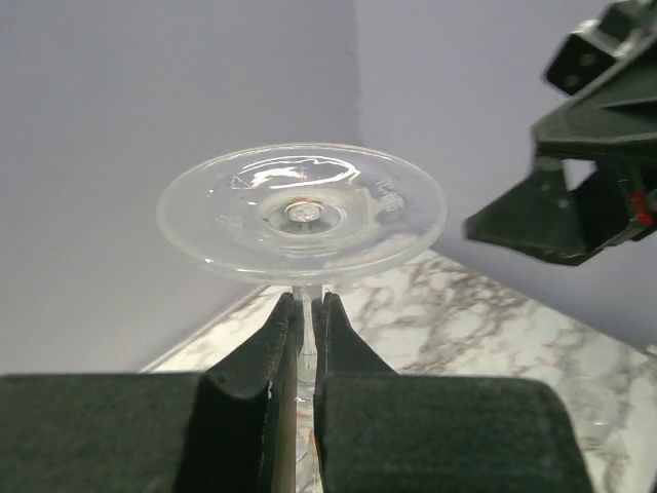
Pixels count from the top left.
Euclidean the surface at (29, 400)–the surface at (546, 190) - 281 millimeters
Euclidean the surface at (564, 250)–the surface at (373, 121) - 715 millimeters
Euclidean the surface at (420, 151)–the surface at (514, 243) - 648 millimeters
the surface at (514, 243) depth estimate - 244 millimeters
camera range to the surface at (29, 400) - 33 millimeters
